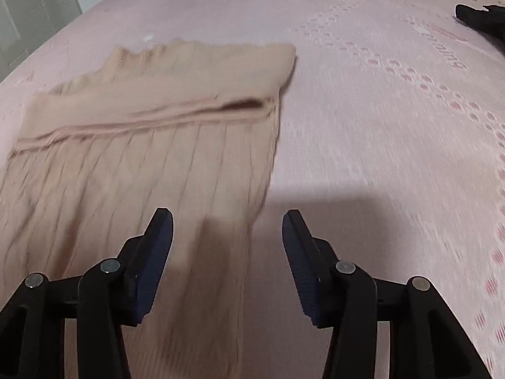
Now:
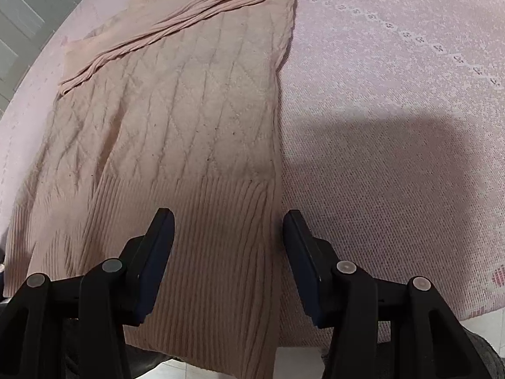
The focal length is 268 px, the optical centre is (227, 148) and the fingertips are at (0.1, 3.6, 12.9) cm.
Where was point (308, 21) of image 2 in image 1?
[288, 163]
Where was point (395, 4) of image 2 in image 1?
[380, 153]
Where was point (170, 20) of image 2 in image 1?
[141, 116]
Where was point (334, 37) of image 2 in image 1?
[312, 192]
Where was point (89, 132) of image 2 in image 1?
[40, 228]
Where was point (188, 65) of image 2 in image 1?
[155, 192]
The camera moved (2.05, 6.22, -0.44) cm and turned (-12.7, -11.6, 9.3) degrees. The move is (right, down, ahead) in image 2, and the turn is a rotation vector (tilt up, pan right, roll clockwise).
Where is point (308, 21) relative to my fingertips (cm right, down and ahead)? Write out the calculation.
Same point in image 1: (288, 163)
Lens distortion: too large to triangulate
Estimated depth ~ 20.0 cm
Right of the camera ~ 6.8 cm
Down from the camera ~ -10.7 cm
From the fingertips = (right, down, depth) - fingertips = (6.8, -10.7, 20.0) - (0.1, 3.6, 12.9) = (6.7, -14.3, 7.1) cm
Would the fingertips close on that exact spot? no
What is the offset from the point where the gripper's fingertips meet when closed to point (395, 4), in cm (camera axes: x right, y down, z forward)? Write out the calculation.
Same point in image 1: (380, 153)
Lens distortion: too large to triangulate
Estimated depth ~ 17.1 cm
Right of the camera ~ 14.4 cm
Down from the camera ~ -12.3 cm
From the fingertips = (right, down, depth) - fingertips = (14.4, -12.3, 17.1) - (0.1, 3.6, 12.9) = (14.3, -15.9, 4.2) cm
Would the fingertips close on that exact spot? no
